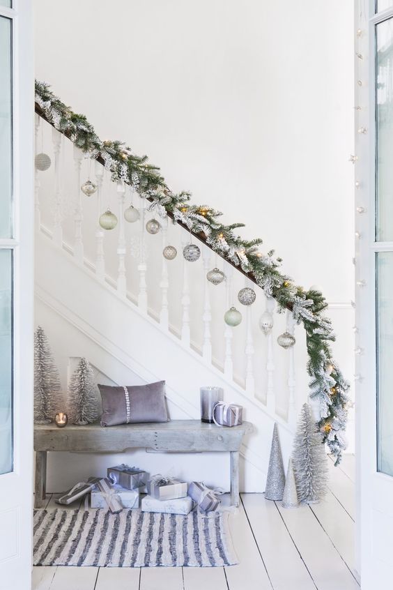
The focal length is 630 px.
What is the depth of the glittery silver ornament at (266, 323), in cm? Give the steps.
Edge pixels: (266, 311), (266, 335)
Actual size ≈ 12.0 cm
Size in the image = 335 - 311 = 24 px
Distance = focal length * actual size / size in the image = 630 * 12.0 / 24 = 315.0 cm
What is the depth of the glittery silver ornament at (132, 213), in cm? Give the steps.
Edge pixels: (131, 205), (131, 223)
Actual size ≈ 9.0 cm
Size in the image = 223 - 205 = 18 px
Distance = focal length * actual size / size in the image = 630 * 9.0 / 18 = 315.0 cm
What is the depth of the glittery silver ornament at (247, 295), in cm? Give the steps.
Edge pixels: (246, 287), (246, 306)
Actual size ≈ 9.7 cm
Size in the image = 306 - 287 = 19 px
Distance = focal length * actual size / size in the image = 630 * 9.7 / 19 = 321.6 cm
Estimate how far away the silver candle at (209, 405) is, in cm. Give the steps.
Edge pixels: (211, 386), (211, 423)
Actual size ≈ 18.7 cm
Size in the image = 423 - 386 = 37 px
Distance = focal length * actual size / size in the image = 630 * 18.7 / 37 = 318.4 cm
